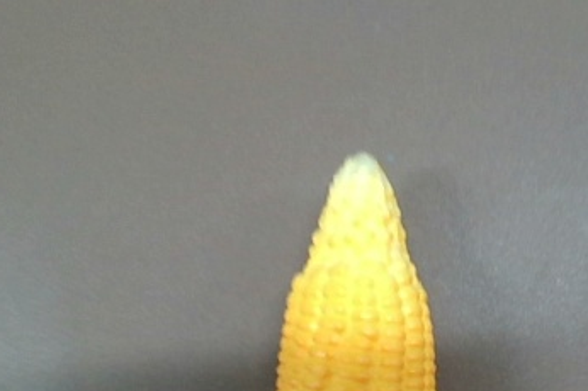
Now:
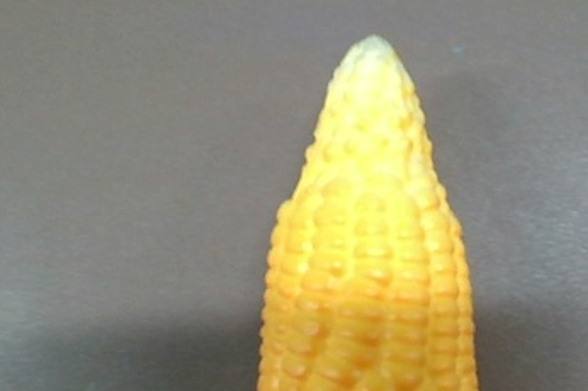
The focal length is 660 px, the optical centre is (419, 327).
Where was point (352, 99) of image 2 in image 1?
[346, 207]
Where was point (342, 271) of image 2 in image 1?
[343, 330]
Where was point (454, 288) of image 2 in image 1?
[422, 340]
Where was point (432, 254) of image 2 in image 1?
[406, 317]
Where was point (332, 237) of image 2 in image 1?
[333, 307]
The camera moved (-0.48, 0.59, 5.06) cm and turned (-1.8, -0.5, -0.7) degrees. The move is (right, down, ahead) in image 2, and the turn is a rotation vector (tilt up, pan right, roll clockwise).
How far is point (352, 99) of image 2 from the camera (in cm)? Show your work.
Match in image 1: (346, 207)
Lens distortion: small
With the camera's turn undone = (346, 207) rotated by (1.8, 0.5, 0.7) degrees = (353, 185)
Disparity in y = 185 − 99 = 86 px
Pixels from centre = 185 − 327 = -142 px
Depth = (focal length × move down − pixels from centre × move ahead) / disparity = (660 × 0.59 − (-142) × 5.06) / 86 = (389.4 − (-718.52)) / 86 = 1107.92 / 86 = 12.9 cm
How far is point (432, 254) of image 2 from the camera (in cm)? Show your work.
Match in image 1: (406, 317)
Lens distortion: small
With the camera's turn undone = (406, 317) rotated by (1.8, 0.5, 0.7) degrees = (412, 296)
Disparity in y = 296 − 254 = 42 px
Pixels from centre = 296 − 327 = -31 px
Depth = (focal length × move down − pixels from centre × move ahead) / disparity = (660 × 0.59 − (-31) × 5.06) / 42 = (389.4 − (-156.86)) / 42 = 546.26 / 42 = 13.0 cm
